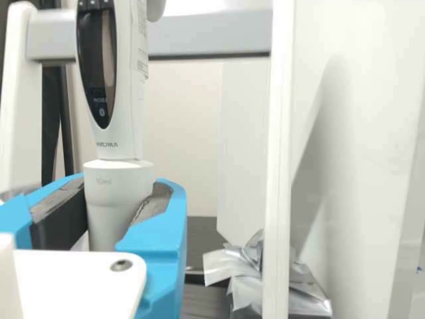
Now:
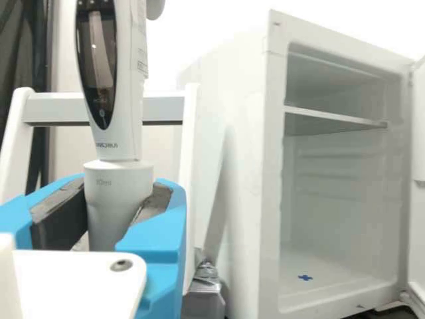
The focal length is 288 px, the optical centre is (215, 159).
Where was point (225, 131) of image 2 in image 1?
[325, 69]
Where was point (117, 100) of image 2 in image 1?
moved
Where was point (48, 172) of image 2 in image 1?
[69, 122]
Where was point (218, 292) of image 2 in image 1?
[330, 315]
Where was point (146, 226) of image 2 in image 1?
on the gripper
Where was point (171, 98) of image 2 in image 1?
[250, 13]
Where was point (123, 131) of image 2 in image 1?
moved
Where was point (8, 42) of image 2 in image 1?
out of view
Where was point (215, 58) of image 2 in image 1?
out of view
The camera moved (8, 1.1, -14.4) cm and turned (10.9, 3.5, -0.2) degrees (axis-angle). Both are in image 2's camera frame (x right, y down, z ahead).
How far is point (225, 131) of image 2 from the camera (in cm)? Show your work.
Match in image 1: (325, 69)
Lens distortion: small
Corrected for the turn = (325, 69) rotated by (-10.9, -3.5, 0.2) degrees = (302, 128)
Shift in x = 302 - 225 = 77 px
Pixels from centre = 302 - 215 = 87 px
Depth = (focal length * move right - pixels from centre * move ahead) / shift = (288 * 8 - 87 * (-14.4)) / 77 = (2304 - (-1252.8)) / 77 = 3556.8 / 77 = 46.2 cm
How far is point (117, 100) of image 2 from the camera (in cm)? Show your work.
Match in image 1: it moved, so can't triangulate
Depth by eye: about 10.4 cm
